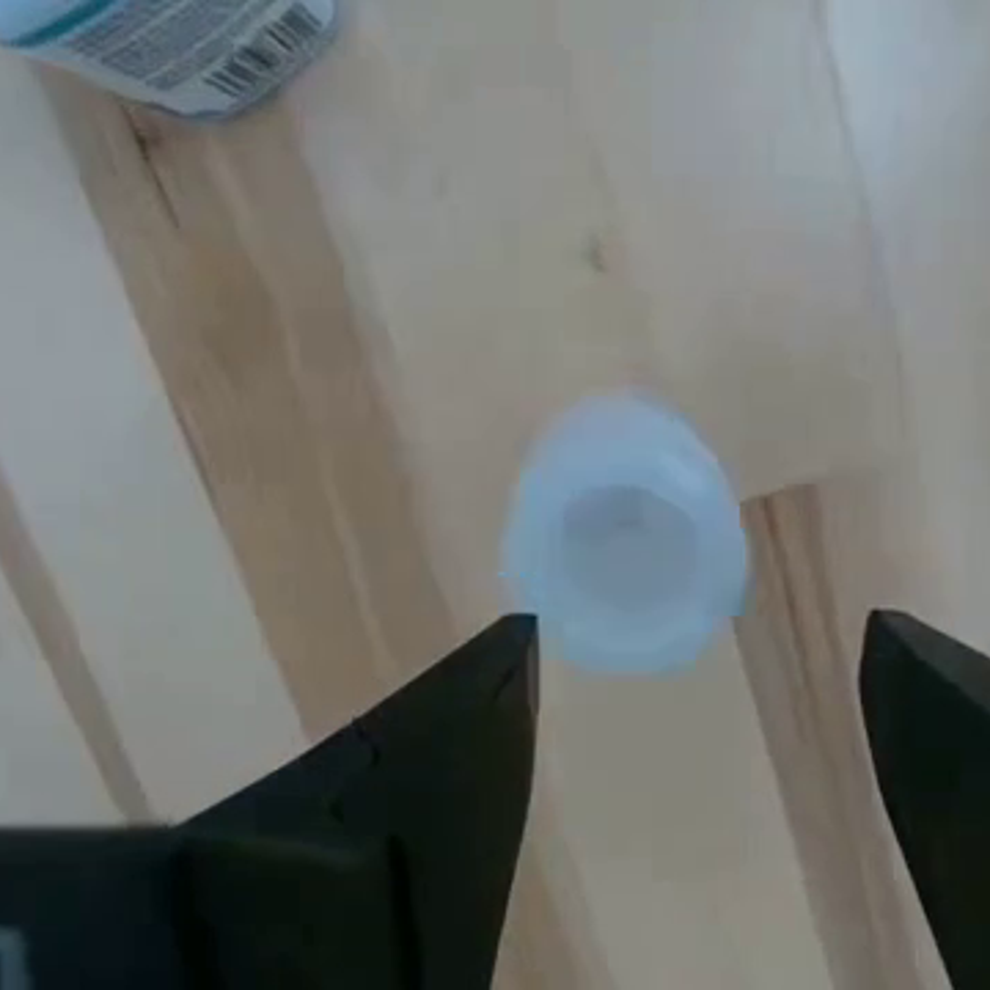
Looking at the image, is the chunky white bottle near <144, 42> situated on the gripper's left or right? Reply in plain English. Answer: Relative to the gripper, the chunky white bottle near <144, 42> is on the left.
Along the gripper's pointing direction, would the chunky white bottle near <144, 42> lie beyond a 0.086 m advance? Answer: no
